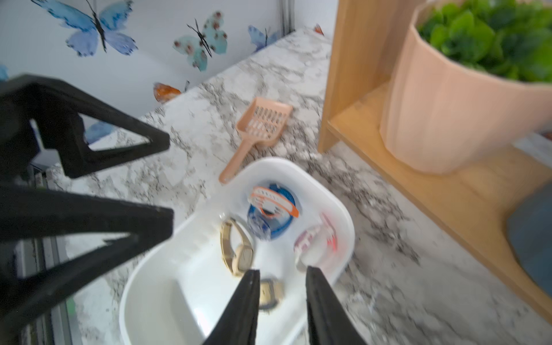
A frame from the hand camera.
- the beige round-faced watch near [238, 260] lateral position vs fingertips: 48 millimetres to the left.
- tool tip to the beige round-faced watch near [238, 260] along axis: 105 millimetres.
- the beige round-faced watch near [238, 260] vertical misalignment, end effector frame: 111 millimetres down.
